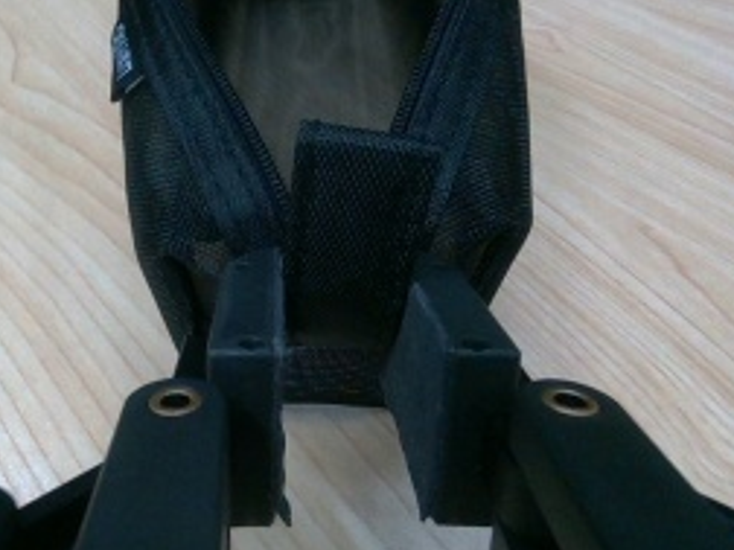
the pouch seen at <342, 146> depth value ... 8 cm
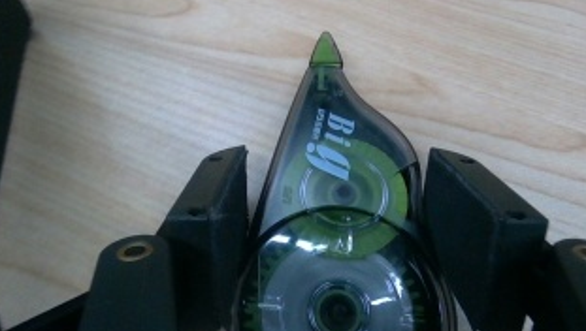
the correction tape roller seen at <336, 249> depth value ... 8 cm
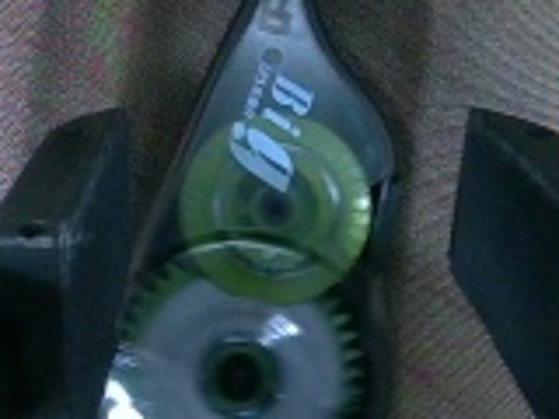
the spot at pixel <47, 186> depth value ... 8 cm
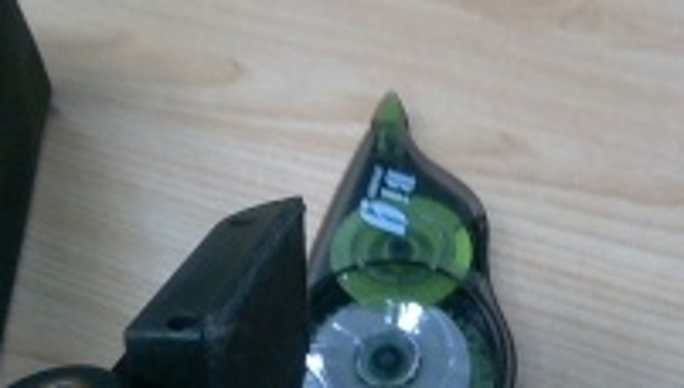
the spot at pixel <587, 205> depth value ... 18 cm
